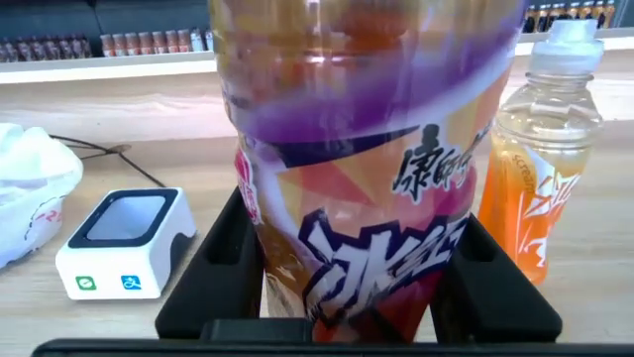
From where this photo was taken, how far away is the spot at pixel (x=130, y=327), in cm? From the lens, the spot at pixel (x=130, y=327) is about 30.3 cm away.
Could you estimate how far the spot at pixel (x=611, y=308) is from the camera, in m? The range from the camera to the spot at pixel (x=611, y=308) is 0.305 m.
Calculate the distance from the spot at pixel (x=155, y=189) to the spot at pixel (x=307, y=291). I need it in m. The spot at pixel (x=307, y=291) lies at a distance from the spot at pixel (x=155, y=189) of about 0.354 m.
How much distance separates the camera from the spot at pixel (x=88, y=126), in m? Looking through the camera, the spot at pixel (x=88, y=126) is about 0.701 m away.
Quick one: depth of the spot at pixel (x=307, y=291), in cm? The spot at pixel (x=307, y=291) lies at roughly 8.0 cm from the camera.
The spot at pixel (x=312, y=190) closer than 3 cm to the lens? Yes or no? No
